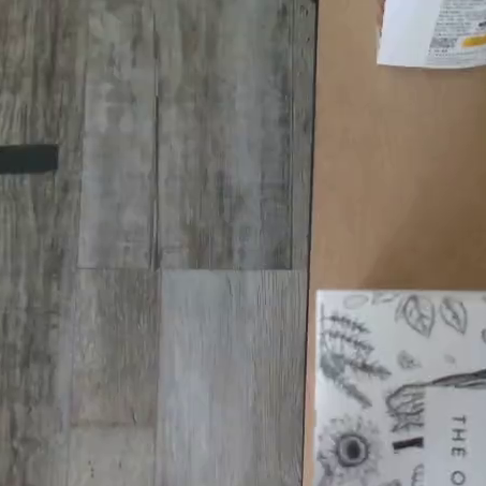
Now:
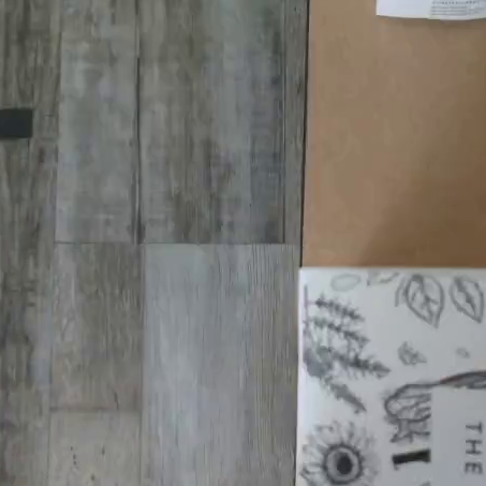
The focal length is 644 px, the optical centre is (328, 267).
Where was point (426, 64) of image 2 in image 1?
[422, 107]
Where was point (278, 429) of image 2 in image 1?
[285, 444]
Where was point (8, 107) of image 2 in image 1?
[35, 143]
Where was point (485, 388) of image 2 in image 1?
[468, 387]
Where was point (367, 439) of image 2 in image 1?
[372, 429]
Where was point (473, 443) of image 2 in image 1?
[458, 432]
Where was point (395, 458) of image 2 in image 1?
[395, 445]
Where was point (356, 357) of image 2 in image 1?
[364, 362]
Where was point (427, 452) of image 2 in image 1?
[421, 439]
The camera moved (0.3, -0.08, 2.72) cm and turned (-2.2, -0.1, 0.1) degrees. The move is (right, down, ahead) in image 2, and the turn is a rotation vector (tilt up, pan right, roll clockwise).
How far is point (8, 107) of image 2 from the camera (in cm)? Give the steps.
Match in image 1: (35, 143)
Lens distortion: small
Corrected for the turn = (35, 143) rotated by (2.2, 0.1, -0.1) degrees = (34, 118)
Parallax in x = 34 - 8 = 26 px
Pixels from centre = 34 - 328 = -294 px
Depth = (focal length * move right - pixels from centre * move ahead) / parallax = (644 * 0.3 - (-294) * 2.72) / 26 = (193.2 - (-799.68)) / 26 = 992.88 / 26 = 38.2 cm
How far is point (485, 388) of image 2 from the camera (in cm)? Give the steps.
Match in image 1: (468, 387)
Lens distortion: small
Corrected for the turn = (468, 387) rotated by (2.2, 0.1, -0.1) degrees = (468, 361)
Parallax in y = 361 - 388 = -27 px
Pixels from centre = 361 - 267 = 94 px
Depth = (focal length * move down - pixels from centre * move ahead) / parallax = (644 * (-0.08) - 94 * 2.72) / (-27) = (-51.52 - 255.68) / (-27) = -307.2 / (-27) = 11.4 cm
